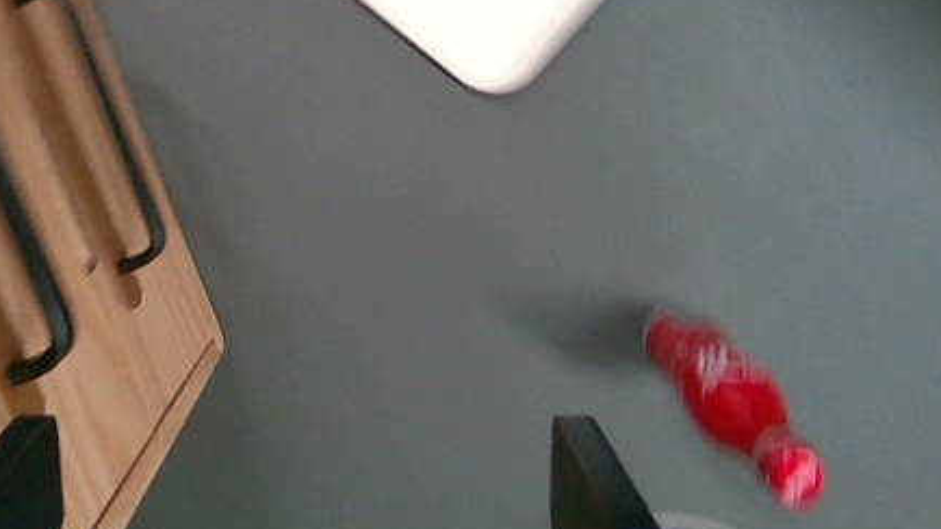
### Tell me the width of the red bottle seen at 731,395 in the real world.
52 millimeters

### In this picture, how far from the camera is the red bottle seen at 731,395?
491 millimeters

